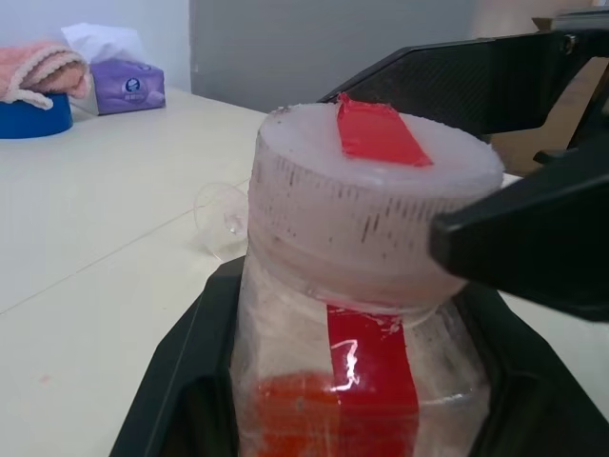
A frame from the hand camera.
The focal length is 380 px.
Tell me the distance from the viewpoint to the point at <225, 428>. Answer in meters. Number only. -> 0.061
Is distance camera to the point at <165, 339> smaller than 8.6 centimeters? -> Yes.
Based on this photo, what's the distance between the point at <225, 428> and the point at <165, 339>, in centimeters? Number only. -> 1.8
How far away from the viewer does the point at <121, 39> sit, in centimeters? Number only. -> 61.1
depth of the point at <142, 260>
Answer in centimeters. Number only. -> 28.4
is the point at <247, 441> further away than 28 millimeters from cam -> Yes.
